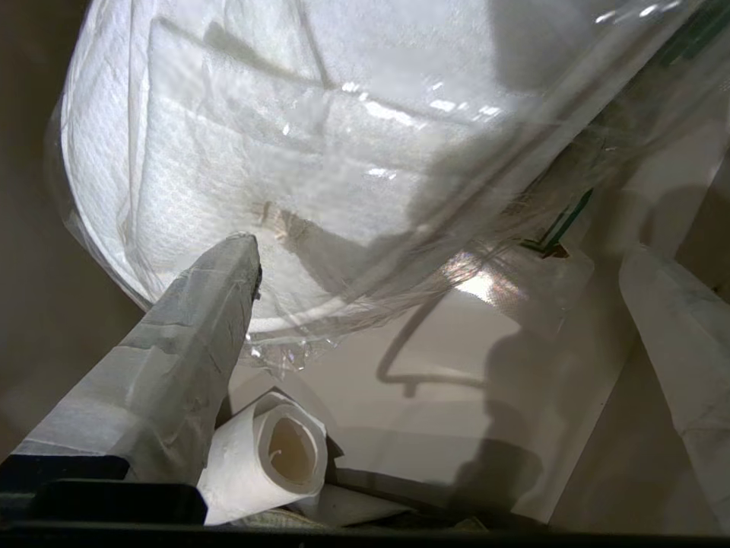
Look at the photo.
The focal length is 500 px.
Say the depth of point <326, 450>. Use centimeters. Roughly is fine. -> 34 centimeters
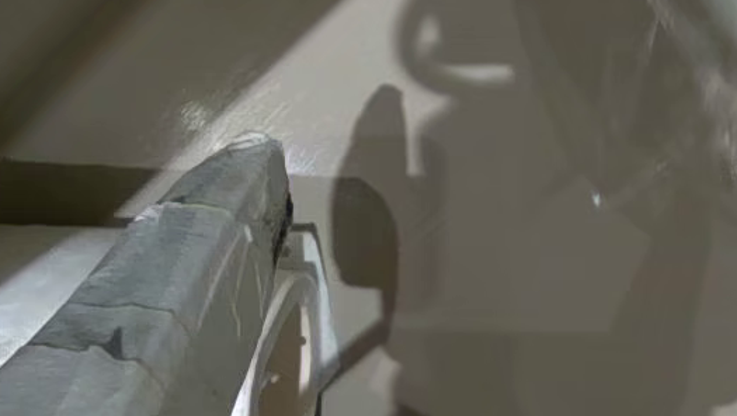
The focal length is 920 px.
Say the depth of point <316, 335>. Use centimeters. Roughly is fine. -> 26 centimeters
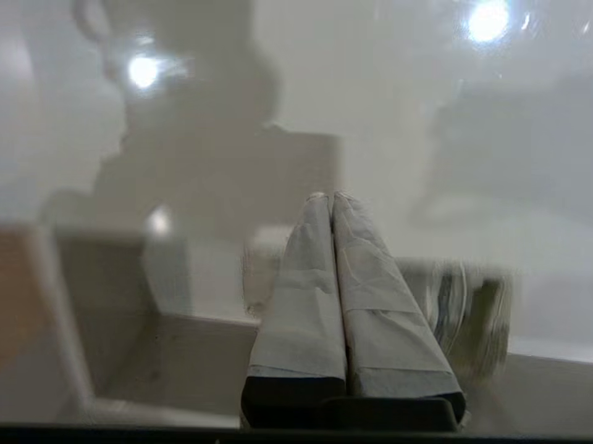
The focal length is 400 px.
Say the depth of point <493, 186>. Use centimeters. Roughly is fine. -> 27 centimeters
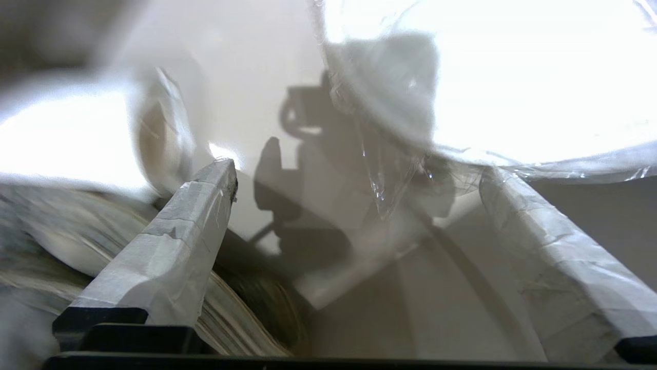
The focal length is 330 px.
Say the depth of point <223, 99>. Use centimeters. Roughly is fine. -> 22 centimeters
